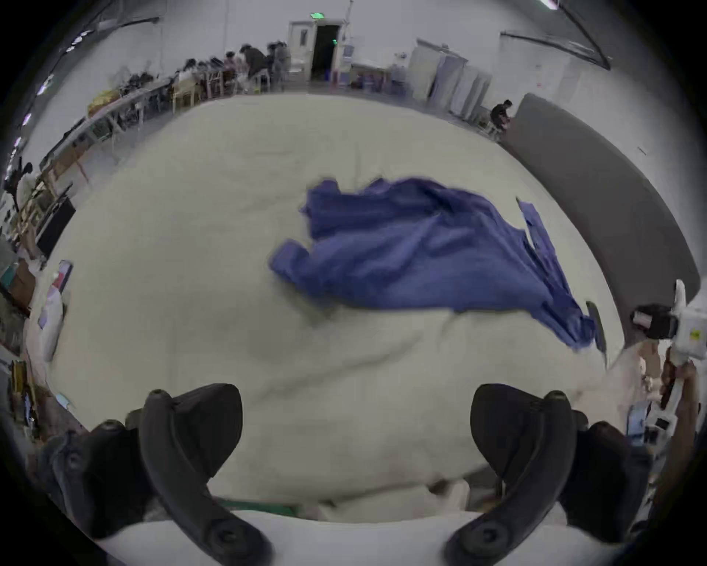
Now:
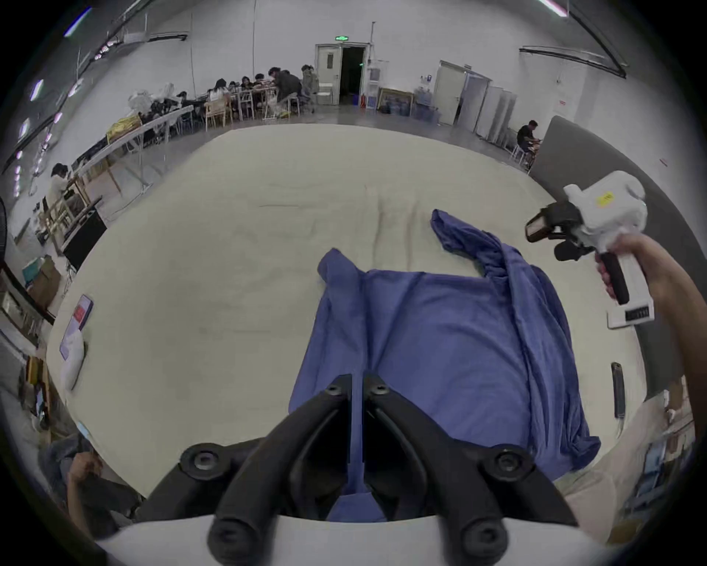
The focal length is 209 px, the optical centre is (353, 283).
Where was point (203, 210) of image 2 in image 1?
[189, 165]
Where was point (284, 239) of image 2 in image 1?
[273, 178]
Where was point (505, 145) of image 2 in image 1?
[477, 122]
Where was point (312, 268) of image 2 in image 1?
[303, 198]
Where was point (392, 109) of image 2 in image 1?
[365, 85]
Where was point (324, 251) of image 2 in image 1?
[313, 186]
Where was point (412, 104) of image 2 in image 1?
[385, 81]
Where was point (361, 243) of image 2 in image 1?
[346, 181]
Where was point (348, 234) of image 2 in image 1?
[334, 174]
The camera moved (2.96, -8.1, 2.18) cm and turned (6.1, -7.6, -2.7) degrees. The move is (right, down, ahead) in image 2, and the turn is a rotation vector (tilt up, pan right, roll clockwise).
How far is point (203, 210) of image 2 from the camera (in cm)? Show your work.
Match in image 1: (189, 165)
Lens distortion: too large to triangulate
Depth by eye ≈ 38.5 cm
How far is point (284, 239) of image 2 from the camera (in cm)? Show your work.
Match in image 1: (273, 178)
Lens distortion: too large to triangulate
Depth by eye ≈ 34.0 cm
